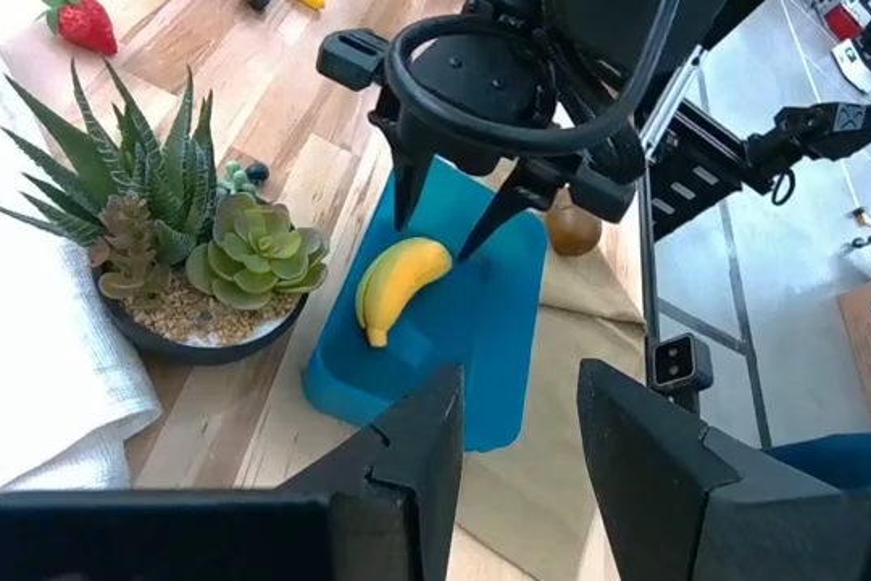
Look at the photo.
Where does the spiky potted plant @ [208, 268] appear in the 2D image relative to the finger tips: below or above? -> above
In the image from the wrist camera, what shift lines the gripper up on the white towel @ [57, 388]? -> 7.9 in to the left; 2.5 in down
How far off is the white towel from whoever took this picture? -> about 9.2 in
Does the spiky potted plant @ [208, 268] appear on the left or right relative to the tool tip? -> left
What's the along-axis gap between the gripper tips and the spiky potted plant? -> about 5.9 in
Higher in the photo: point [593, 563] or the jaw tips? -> the jaw tips
